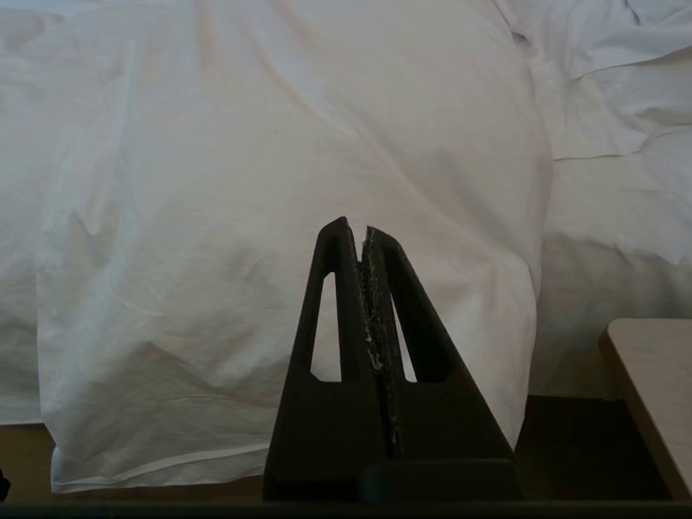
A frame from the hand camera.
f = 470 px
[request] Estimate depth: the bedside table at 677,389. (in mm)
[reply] 354
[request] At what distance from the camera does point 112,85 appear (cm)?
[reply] 43.1
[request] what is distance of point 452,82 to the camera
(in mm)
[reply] 375
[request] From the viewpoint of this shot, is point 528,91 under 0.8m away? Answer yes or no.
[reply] yes
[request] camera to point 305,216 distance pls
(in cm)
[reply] 31.8
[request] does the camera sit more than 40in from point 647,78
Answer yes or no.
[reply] no
